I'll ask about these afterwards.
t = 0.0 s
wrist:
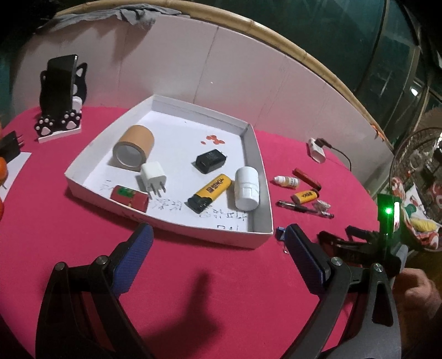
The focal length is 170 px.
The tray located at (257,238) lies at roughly 17.3 cm from the camera.
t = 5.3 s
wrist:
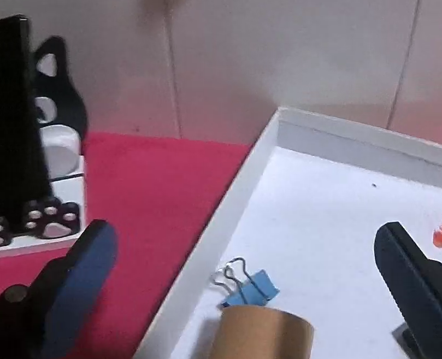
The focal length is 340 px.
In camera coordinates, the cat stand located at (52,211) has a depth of 20.6 cm.
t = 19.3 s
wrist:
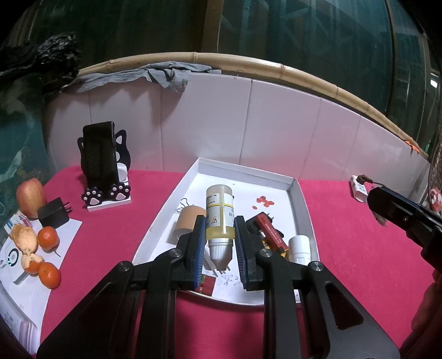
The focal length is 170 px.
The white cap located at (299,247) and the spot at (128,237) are 27.0 cm apart.
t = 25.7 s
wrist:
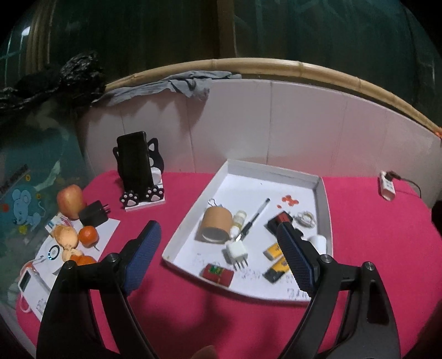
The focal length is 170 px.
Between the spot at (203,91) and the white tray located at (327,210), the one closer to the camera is the white tray located at (327,210).
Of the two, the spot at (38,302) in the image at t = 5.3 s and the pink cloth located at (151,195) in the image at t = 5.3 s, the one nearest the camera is the spot at (38,302) in the image at t = 5.3 s.
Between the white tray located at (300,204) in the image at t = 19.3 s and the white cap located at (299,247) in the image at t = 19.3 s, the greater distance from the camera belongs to the white tray.
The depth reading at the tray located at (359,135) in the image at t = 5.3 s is 26.7 cm.
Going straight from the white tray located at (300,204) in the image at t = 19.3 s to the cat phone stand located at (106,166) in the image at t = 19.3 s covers 40.4 cm.
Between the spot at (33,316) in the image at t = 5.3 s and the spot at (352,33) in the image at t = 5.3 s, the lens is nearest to the spot at (33,316) in the image at t = 5.3 s.
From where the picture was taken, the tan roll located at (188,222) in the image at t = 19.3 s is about 22.9 cm away.
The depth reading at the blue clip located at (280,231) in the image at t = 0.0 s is 22.3 cm.
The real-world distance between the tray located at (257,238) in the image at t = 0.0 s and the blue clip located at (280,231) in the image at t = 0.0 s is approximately 6.9 cm.
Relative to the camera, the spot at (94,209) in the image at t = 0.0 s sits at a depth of 15.9 cm.
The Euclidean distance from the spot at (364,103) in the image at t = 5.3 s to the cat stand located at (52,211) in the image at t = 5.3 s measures 25.9 cm.
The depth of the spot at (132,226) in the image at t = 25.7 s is 31.3 cm.
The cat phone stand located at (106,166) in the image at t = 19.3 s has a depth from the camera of 28.4 cm.
